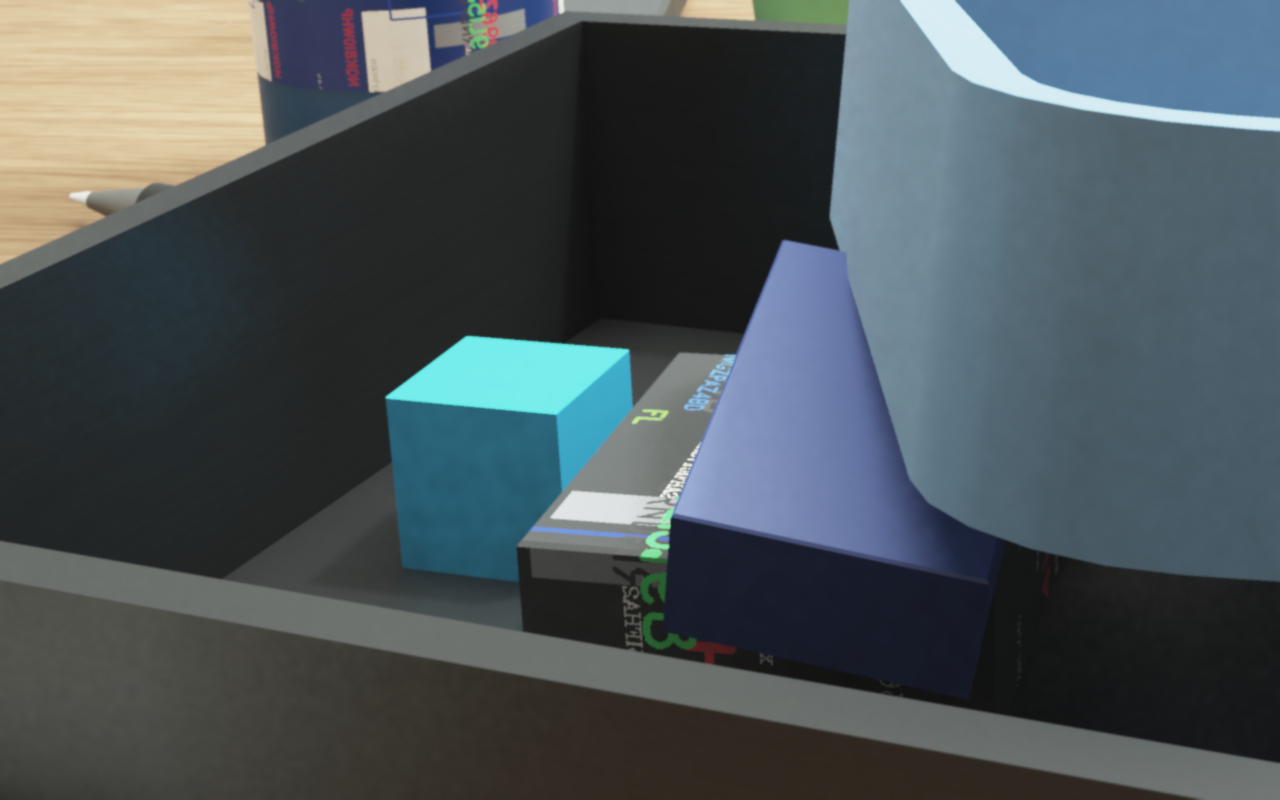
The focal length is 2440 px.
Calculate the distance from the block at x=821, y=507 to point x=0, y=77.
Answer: 611mm
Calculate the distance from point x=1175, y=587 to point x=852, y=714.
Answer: 201mm
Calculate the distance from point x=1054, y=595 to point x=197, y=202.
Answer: 167mm
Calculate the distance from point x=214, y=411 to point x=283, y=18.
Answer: 239mm
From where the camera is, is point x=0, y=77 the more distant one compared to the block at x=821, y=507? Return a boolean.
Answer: True
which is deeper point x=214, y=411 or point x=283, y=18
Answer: Point x=283, y=18
